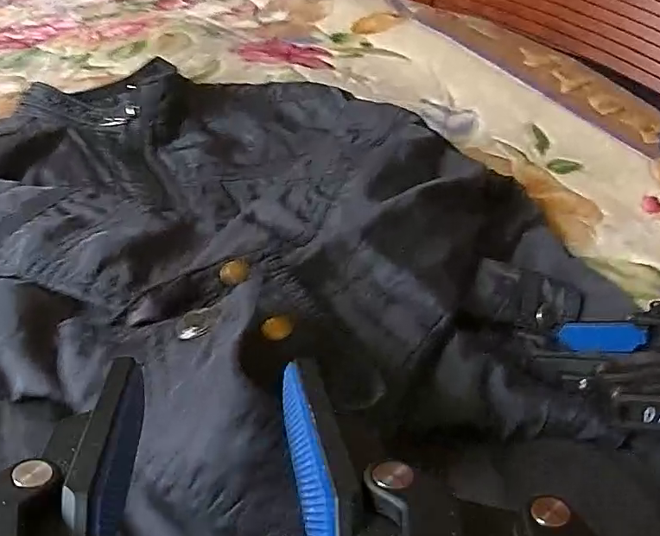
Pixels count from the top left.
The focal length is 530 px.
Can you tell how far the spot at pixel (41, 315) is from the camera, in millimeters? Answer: 242 mm
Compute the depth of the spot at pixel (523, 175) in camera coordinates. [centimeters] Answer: 49 cm
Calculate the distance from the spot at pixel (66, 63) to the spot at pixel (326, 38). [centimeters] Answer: 38 cm
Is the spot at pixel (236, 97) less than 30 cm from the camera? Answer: no
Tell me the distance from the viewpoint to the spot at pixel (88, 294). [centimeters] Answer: 27 cm
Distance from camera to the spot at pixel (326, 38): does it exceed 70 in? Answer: no
